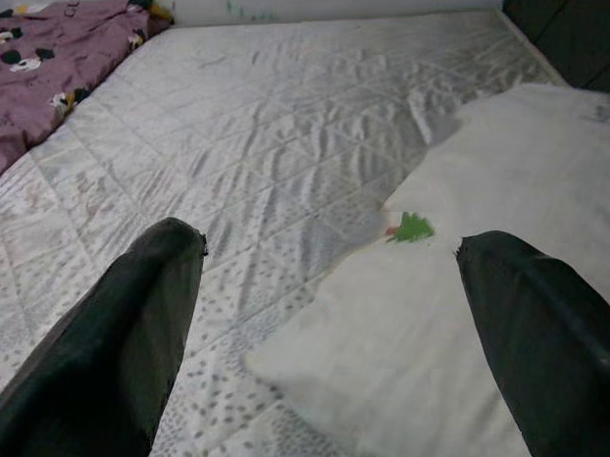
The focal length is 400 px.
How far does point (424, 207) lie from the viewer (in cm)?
38.4

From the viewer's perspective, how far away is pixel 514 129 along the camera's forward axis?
441 millimetres

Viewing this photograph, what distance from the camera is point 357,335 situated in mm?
323

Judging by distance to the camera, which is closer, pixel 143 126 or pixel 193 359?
pixel 193 359

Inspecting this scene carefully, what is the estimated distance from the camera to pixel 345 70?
981 mm

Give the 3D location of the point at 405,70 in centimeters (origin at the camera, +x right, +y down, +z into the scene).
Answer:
(24.0, -37.7, 95.4)

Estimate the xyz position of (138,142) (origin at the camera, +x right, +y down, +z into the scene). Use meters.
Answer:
(-0.334, -0.172, 0.805)

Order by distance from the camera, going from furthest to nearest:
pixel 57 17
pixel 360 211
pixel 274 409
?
1. pixel 57 17
2. pixel 360 211
3. pixel 274 409

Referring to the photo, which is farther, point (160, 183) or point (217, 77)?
point (217, 77)

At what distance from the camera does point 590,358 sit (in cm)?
6.1

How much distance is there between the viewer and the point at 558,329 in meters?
0.07

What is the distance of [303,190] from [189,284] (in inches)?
22.09

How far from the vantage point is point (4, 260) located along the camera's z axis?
591 millimetres

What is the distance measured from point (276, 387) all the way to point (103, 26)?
129.8cm

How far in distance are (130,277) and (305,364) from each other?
11.64 inches

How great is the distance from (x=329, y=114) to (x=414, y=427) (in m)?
0.67

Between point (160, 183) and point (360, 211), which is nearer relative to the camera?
point (360, 211)

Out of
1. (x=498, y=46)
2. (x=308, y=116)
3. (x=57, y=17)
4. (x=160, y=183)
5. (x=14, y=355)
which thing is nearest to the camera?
(x=14, y=355)

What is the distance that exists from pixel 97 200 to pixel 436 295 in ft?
1.94

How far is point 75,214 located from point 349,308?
0.53 m

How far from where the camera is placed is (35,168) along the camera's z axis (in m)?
0.77

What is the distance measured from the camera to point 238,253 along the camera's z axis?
558mm

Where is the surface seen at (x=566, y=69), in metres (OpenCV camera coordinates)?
(0.546, -0.333, 0.840)
